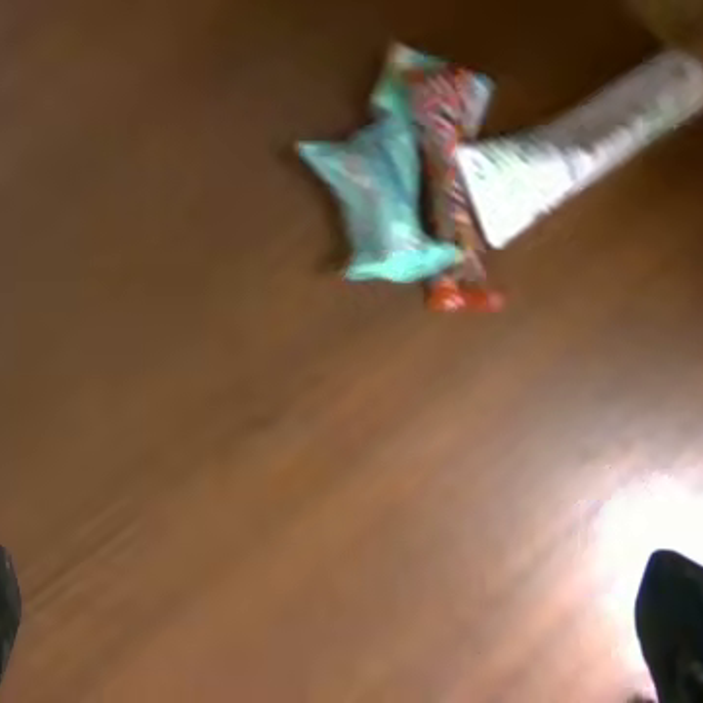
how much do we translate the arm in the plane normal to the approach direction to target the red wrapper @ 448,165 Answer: right 3 in and up 0 in
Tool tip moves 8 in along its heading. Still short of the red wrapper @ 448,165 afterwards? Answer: yes
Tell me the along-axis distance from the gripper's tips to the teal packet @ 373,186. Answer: 15 in
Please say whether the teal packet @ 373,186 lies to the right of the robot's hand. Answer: yes
